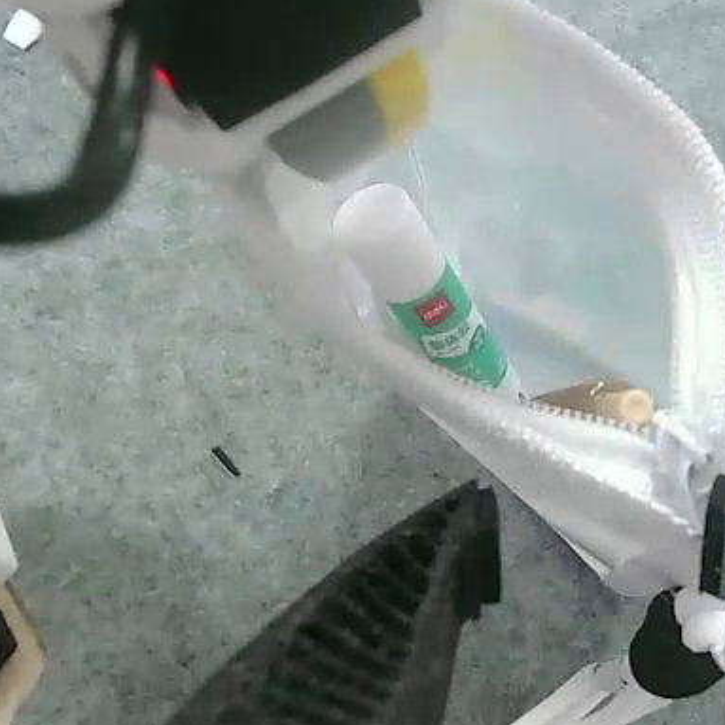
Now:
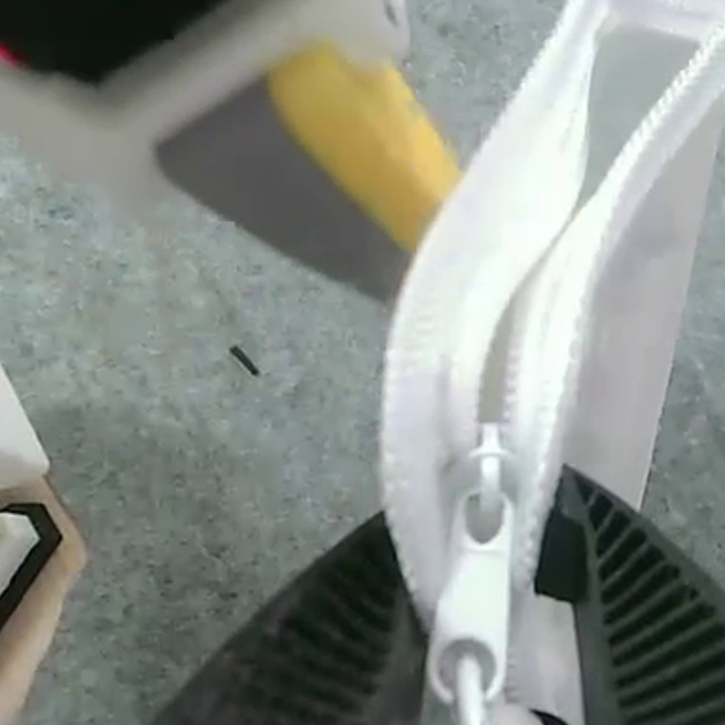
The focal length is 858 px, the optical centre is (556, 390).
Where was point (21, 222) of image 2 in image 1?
[7, 321]
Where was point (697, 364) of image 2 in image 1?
hidden
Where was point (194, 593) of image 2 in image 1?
[156, 706]
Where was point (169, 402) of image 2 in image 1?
[145, 502]
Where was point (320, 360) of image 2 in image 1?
[304, 462]
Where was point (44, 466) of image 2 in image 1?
[10, 566]
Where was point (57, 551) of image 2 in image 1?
[11, 660]
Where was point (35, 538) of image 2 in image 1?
out of view
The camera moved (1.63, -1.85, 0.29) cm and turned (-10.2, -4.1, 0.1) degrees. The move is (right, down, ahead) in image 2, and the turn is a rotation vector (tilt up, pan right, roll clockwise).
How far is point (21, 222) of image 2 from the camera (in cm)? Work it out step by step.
Match in image 1: (7, 321)
Lens distortion: small
With the camera's turn undone = (7, 321) rotated by (10.2, 4.1, -0.1) degrees = (75, 171)
Parallax in x = 75 − 21 = 54 px
Pixels from centre = 75 − 556 = -481 px
Depth = (focal length × move right − pixels from centre × move ahead) / parallax = (858 × 1.63 − (-481) × 0.29) / 54 = (1398.54 − (-139.49)) / 54 = 1538.03 / 54 = 28.5 cm
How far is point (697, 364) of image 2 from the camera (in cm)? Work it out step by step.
Match in image 1: hidden, so can't triangulate
Estimated depth ≈ 32.6 cm
